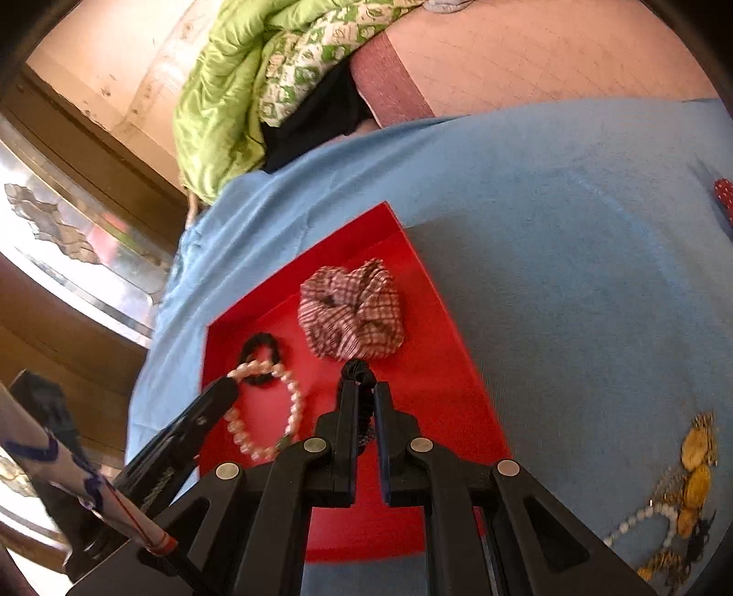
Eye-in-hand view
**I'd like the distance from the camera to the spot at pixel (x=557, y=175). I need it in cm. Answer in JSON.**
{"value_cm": 17.7}

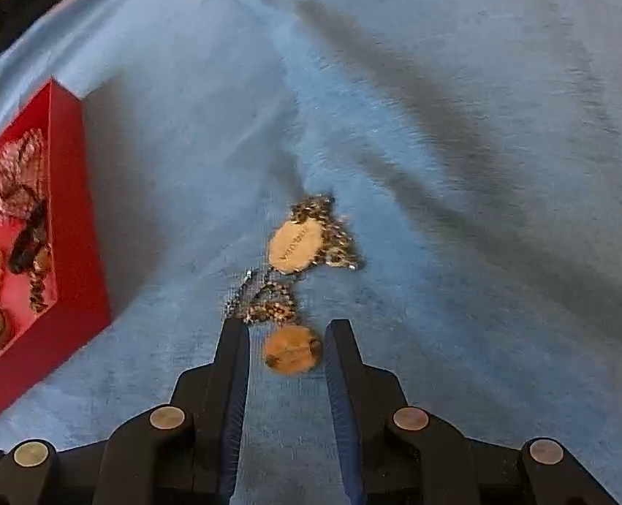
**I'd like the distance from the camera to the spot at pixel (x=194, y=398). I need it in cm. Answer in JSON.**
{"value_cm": 9.0}

